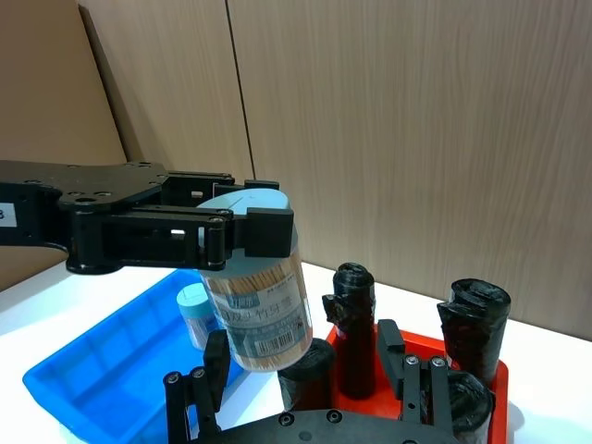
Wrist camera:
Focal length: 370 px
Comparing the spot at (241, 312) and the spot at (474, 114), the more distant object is the spot at (474, 114).
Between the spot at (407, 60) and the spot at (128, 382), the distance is 53 cm.
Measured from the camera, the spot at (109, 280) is 69 cm away.
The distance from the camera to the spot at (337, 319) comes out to 37 cm.
